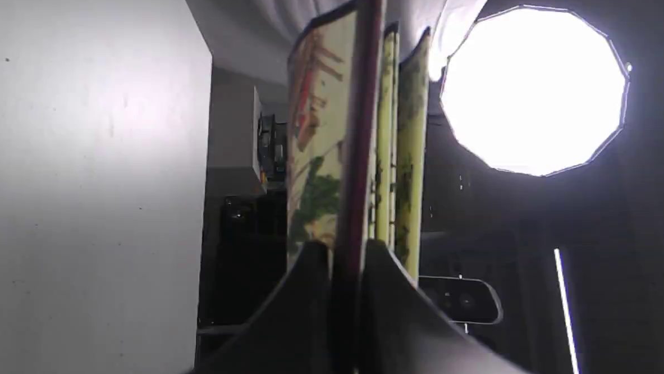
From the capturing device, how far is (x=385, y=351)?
0.075 m

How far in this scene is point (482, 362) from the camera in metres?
0.069

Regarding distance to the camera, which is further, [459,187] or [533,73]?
[459,187]

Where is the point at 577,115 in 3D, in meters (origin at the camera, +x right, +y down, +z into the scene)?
(1.480, -0.432, 3.039)

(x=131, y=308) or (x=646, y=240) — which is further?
(x=646, y=240)

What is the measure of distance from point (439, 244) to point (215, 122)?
317.9 cm

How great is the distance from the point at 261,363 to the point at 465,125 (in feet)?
9.839

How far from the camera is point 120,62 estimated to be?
38.2 centimetres

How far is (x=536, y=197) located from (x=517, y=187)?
18.7 centimetres

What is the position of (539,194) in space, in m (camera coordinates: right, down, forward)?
(1.864, 0.065, 4.565)

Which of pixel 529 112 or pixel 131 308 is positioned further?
pixel 529 112

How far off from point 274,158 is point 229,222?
0.853 m

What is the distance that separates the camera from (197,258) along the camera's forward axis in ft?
1.966

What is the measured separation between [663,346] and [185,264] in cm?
368.8

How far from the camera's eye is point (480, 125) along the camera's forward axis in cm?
295.5

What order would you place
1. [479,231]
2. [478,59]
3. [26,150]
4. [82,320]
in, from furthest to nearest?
[479,231]
[478,59]
[82,320]
[26,150]

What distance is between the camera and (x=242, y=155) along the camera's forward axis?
229.4 centimetres

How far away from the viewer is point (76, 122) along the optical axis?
0.315 m

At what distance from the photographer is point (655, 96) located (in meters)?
3.223

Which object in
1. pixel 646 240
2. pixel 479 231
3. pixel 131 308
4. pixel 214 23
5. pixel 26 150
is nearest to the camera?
pixel 26 150

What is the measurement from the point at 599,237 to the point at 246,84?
2.896 m

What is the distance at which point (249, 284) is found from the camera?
3.137 meters

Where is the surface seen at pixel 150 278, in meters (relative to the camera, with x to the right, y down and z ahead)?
(-0.157, 0.078, 0.444)
